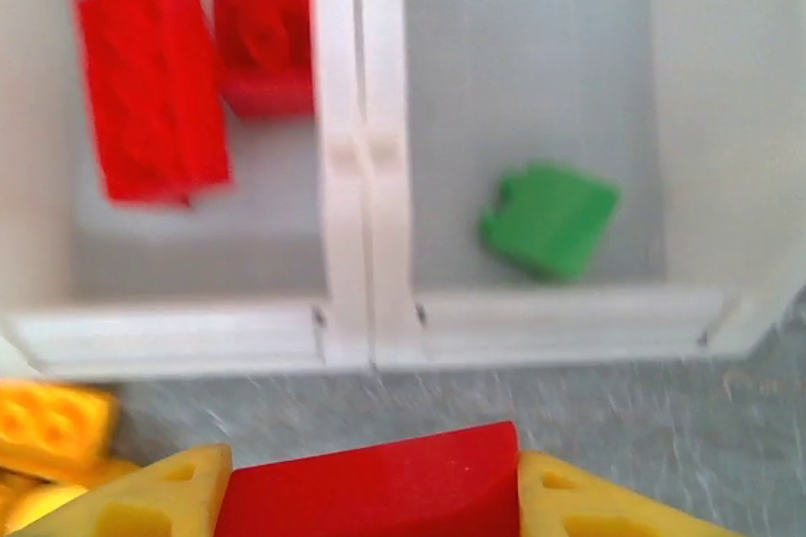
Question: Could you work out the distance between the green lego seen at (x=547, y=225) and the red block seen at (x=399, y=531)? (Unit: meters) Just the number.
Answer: 0.132

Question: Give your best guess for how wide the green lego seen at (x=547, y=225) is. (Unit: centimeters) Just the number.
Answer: 3.7

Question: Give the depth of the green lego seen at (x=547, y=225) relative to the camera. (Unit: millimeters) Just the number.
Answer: 180

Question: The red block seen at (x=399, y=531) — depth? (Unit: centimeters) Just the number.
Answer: 6.7

